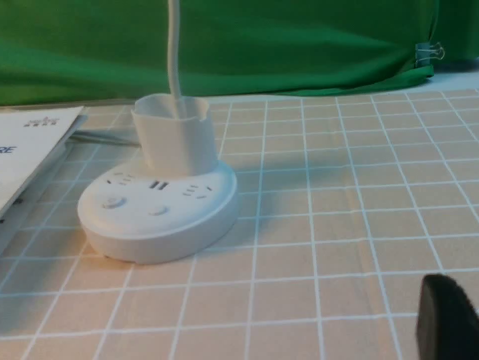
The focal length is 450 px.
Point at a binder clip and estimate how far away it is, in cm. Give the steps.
Pixel: (430, 51)
Endpoints: (415, 55), (444, 53)
Span in the image = sqrt((444 - 415)^2 + (55 - 53)^2) = 29 px
Actual span: about 4.1 cm
Distance from the camera = focal length * actual span / span in the image = 450 * 4.1 / 29 = 63.6 cm
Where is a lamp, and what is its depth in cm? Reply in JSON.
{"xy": [156, 214], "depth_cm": 35.8}
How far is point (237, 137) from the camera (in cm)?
52.8
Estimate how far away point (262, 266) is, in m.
0.352
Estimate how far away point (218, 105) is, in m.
0.607
